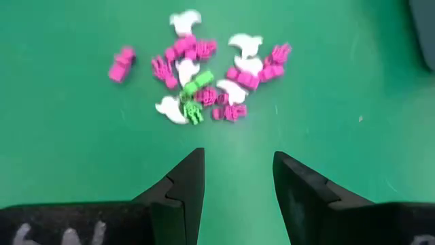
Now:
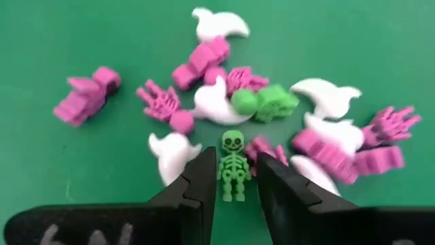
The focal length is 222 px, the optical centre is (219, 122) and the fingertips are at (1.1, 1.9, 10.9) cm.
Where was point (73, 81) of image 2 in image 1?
[115, 56]
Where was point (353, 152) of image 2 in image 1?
[257, 73]
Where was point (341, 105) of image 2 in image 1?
[252, 49]
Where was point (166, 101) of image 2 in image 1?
[165, 70]
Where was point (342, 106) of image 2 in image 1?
[254, 50]
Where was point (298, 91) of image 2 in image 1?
[230, 45]
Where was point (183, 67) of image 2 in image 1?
[171, 49]
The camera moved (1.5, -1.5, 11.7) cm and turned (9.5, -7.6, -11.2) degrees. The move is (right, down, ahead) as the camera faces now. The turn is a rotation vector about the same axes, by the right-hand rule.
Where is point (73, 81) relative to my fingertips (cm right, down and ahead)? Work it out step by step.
Same point in image 1: (115, 56)
Lens distortion: small
With the camera's turn undone = (115, 56) rotated by (-9.5, 7.6, 11.2) degrees = (162, 82)
Disparity in x = 162 - 73 = 89 px
Pixels from centre = 162 - 219 = -57 px
Depth = (focal length * move right - pixels from centre * move ahead) / disparity = (222 * 1.5 - (-57) * 11.7) / 89 = (333 - (-666.9)) / 89 = 999.9 / 89 = 11.2 cm
Right of the camera = (x - centre x) * depth / focal length = (73 - 219) * 11.2 / 222 = -7.4 cm
Down from the camera = (y - centre y) * depth / focal length = (81 - 122) * 11.2 / 222 = -2.1 cm
Offset = (right, down, depth) - fingertips = (-7.4, -2.1, 11.2) - (1.1, 1.9, 10.9) = (-8.5, -4.0, 0.3) cm
Between the fingers? no
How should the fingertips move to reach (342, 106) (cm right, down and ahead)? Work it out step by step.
Same point in image 1: (254, 50)
Lens distortion: small
With the camera's turn undone = (254, 50) rotated by (-9.5, 7.6, 11.2) degrees = (293, 98)
Disparity in x = 293 - 342 = -49 px
Pixels from centre = 293 - 219 = 74 px
Depth = (focal length * move right - pixels from centre * move ahead) / disparity = (222 * 1.5 - 74 * 11.7) / (-49) = (333 - 865.8) / (-49) = -532.8 / (-49) = 10.9 cm
Right of the camera = (x - centre x) * depth / focal length = (342 - 219) * 10.9 / 222 = 6.0 cm
Down from the camera = (y - centre y) * depth / focal length = (106 - 122) * 10.9 / 222 = -0.8 cm
Offset = (right, down, depth) - fingertips = (6.0, -0.8, 10.9) - (1.1, 1.9, 10.9) = (4.9, -2.7, 0.0) cm
Between the fingers? no
